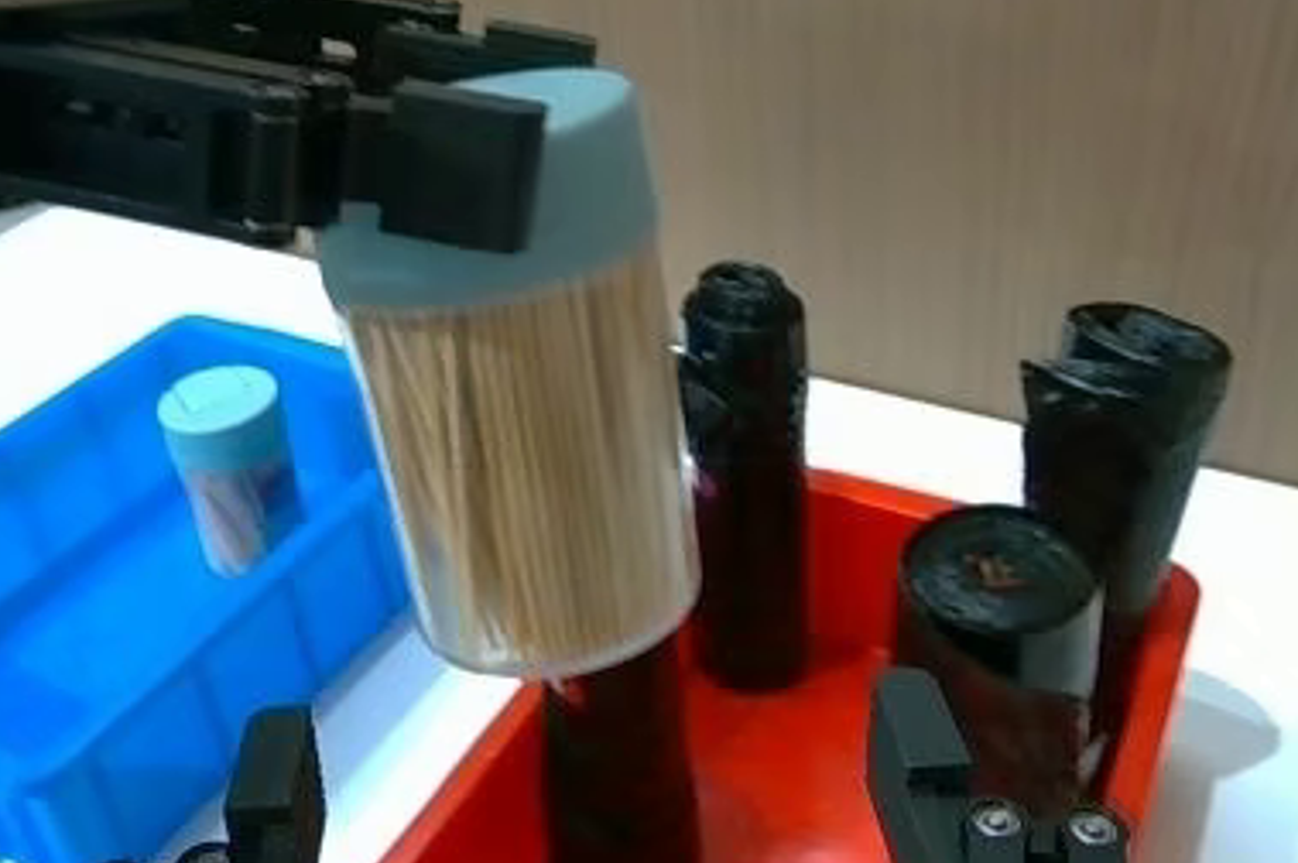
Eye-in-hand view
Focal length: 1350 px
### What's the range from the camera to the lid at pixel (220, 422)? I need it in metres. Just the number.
0.536

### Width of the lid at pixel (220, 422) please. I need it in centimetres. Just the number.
4.8

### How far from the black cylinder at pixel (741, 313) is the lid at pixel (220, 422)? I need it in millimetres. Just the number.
224

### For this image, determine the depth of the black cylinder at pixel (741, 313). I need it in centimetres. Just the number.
43.0

